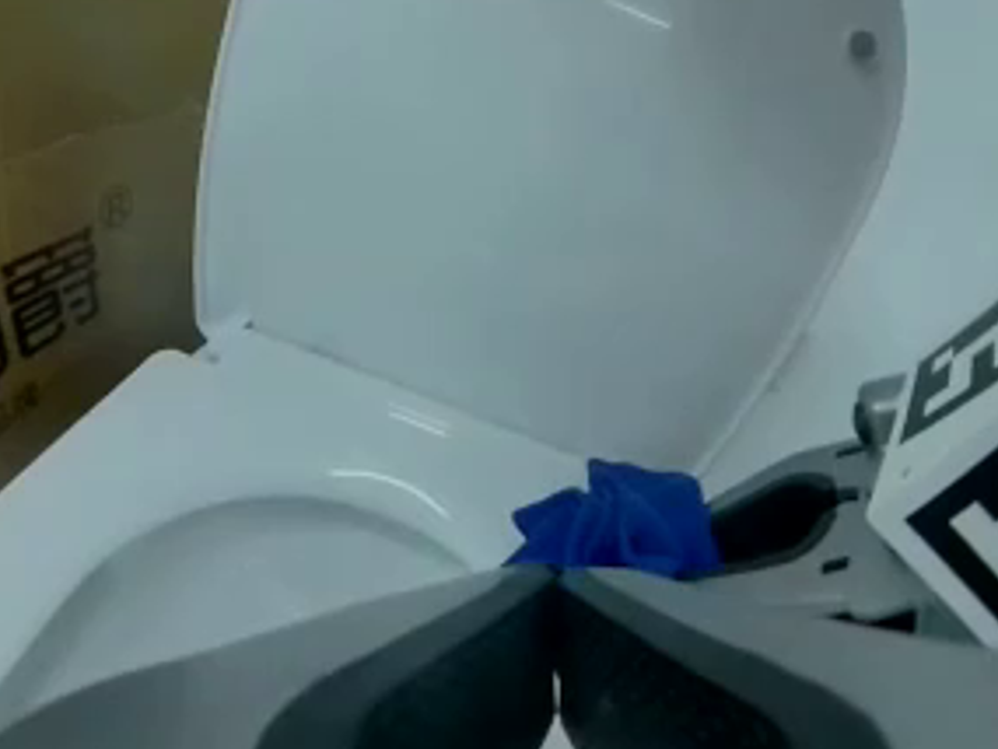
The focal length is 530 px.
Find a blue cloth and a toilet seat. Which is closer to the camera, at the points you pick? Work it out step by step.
Blue cloth: pixel (642, 519), depth ≈ 20.6 cm
Toilet seat: pixel (555, 103), depth ≈ 26.2 cm
Depths: 20.6 < 26.2
Answer: blue cloth
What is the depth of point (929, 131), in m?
0.455
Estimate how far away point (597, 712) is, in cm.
8.6
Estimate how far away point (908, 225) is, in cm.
50.1
